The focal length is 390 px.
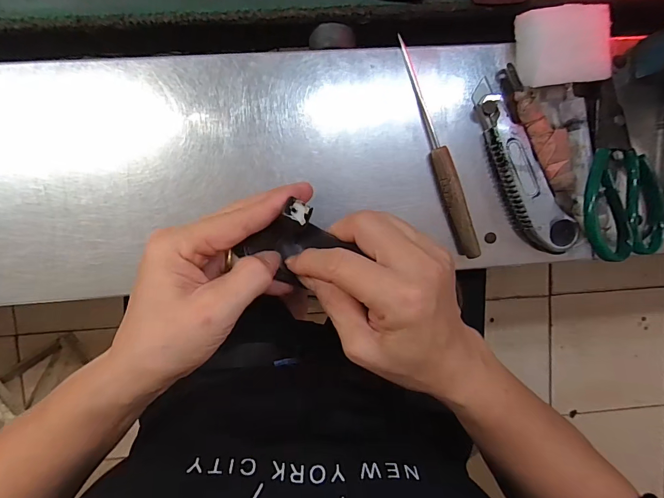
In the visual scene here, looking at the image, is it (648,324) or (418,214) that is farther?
(648,324)

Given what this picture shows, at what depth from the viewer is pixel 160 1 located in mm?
331

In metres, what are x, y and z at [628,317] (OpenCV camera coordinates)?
(0.997, 0.230, 1.310)

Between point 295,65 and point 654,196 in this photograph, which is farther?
point 654,196

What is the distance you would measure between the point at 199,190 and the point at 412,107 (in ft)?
0.651

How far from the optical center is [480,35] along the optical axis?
346mm

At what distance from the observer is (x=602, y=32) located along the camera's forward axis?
32.0 cm

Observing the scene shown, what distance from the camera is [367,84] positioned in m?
0.335

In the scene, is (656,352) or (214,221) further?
(656,352)

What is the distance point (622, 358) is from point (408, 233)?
1520 millimetres

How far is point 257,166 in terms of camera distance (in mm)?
334

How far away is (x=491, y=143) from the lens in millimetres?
343

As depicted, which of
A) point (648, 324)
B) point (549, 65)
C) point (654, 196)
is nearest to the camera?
point (549, 65)

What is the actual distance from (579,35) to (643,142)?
14.2 cm

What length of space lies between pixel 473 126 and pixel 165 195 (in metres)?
0.277

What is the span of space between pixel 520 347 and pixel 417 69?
115.5cm

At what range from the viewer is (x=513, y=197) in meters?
0.345

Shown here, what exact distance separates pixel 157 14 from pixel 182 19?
0.021 meters

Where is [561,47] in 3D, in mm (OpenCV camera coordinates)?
(190, -167, 322)

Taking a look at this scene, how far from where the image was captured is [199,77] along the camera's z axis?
0.322m

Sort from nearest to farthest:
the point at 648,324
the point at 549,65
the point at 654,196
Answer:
1. the point at 549,65
2. the point at 654,196
3. the point at 648,324

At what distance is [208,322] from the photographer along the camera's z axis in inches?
8.10

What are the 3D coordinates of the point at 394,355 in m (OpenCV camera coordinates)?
(0.035, 0.060, 0.218)
